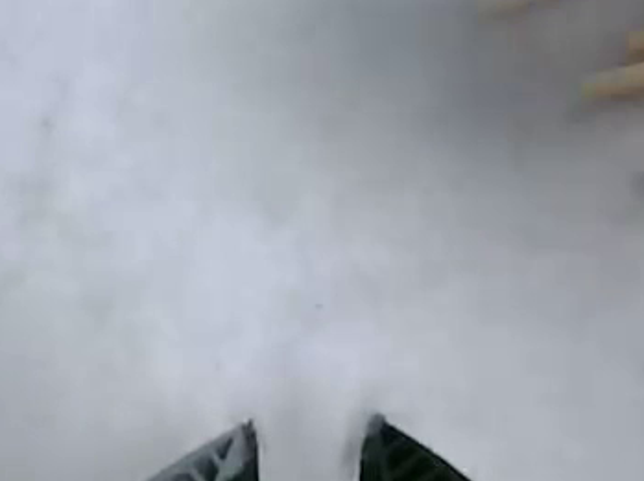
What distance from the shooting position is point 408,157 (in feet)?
0.591

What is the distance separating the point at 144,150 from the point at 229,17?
0.037 meters

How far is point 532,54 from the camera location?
6.99 inches

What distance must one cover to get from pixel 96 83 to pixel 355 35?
6.7 centimetres

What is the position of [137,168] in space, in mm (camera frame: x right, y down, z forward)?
(-44, -17, 200)

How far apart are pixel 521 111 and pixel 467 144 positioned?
0.040 feet

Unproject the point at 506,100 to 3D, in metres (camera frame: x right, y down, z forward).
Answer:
(0.038, -0.029, 0.175)

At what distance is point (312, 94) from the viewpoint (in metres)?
0.190

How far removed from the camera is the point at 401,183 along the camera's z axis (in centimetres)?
18.0

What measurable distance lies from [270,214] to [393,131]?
3.2 cm

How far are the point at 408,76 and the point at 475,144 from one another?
0.071ft

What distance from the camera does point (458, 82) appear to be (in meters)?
0.179

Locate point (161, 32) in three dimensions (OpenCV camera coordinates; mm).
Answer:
(-39, -51, 207)

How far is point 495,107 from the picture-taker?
6.90 inches

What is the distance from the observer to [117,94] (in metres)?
0.207

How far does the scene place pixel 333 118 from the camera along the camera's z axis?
18.7 centimetres

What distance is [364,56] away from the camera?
0.614 feet

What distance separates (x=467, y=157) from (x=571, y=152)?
0.020 meters
